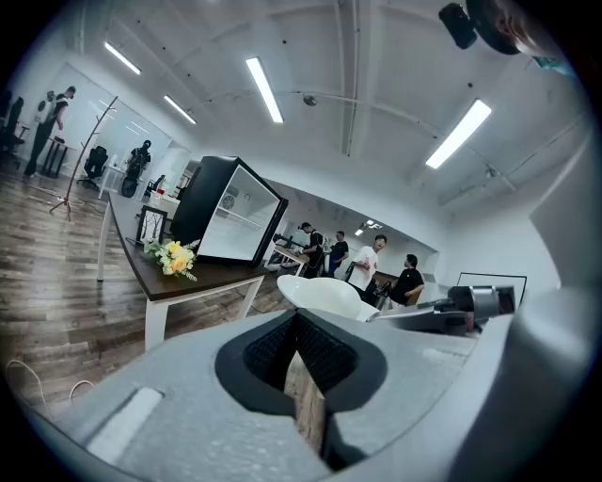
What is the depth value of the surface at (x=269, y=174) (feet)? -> around 11.1 ft
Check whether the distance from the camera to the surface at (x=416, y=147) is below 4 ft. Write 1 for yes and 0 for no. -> 0
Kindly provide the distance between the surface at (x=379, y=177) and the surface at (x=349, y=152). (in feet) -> around 3.0 ft
